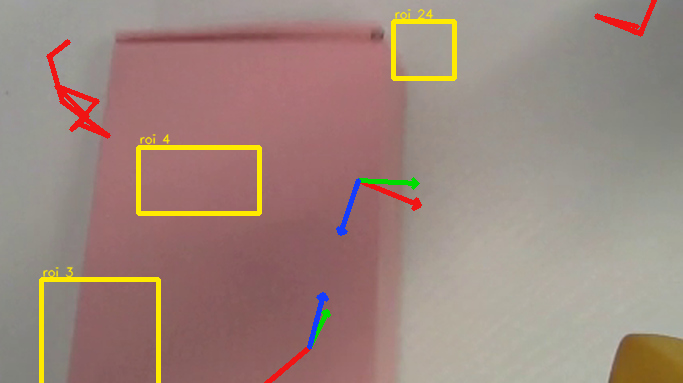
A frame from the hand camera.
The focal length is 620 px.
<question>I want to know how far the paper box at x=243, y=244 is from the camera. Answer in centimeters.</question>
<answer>19.7 cm</answer>
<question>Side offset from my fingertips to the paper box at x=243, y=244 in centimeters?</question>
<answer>left by 2.1 cm</answer>
